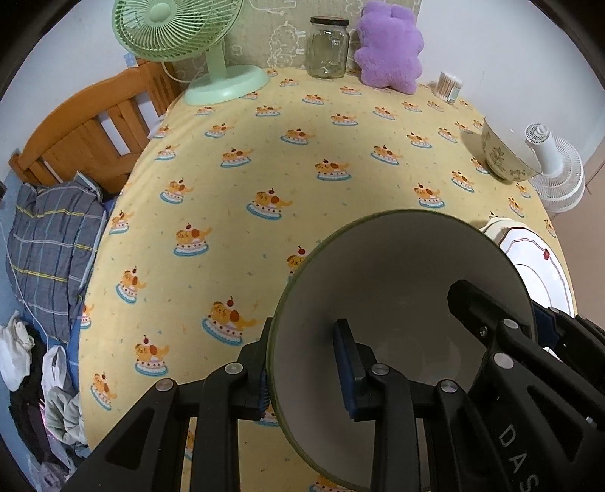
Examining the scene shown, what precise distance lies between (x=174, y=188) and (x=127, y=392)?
225 mm

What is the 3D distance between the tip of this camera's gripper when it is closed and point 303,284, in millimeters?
38

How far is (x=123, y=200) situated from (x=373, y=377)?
321mm

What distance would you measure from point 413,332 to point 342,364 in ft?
0.25

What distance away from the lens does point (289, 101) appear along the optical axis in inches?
12.13

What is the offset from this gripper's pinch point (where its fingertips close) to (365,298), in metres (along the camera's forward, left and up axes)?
(0.002, -0.036, 0.015)

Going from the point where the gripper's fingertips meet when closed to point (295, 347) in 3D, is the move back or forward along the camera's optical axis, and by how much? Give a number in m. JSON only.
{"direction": "back", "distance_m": 0.034}

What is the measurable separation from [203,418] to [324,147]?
28.5 cm

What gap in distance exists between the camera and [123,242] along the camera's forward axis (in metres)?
0.20

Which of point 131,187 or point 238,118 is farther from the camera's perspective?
point 238,118

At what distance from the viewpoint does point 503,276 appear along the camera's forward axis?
8.9 cm

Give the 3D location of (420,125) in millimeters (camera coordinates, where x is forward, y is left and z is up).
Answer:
(299, -191, 229)

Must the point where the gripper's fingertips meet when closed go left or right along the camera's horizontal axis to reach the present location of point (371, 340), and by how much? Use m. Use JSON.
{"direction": "right", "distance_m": 0.042}

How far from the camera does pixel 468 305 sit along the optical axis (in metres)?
0.09

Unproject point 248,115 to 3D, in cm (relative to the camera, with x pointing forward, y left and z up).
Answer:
(29.0, 8.4, 22.3)

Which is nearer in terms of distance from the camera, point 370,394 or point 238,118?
point 370,394

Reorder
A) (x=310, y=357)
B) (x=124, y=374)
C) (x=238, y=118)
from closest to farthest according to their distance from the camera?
1. (x=310, y=357)
2. (x=124, y=374)
3. (x=238, y=118)

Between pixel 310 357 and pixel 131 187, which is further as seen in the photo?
pixel 131 187

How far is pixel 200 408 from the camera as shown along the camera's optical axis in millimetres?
55

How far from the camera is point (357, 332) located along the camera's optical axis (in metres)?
0.13

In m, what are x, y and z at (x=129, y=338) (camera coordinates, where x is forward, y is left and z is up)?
(0.163, 0.163, -0.069)

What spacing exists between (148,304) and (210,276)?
0.226 ft

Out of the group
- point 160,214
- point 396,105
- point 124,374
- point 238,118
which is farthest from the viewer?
point 396,105

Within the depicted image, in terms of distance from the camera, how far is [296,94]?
1.048ft

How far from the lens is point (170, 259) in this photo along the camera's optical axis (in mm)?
196

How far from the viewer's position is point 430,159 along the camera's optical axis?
0.860ft

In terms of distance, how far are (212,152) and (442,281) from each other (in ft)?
0.93
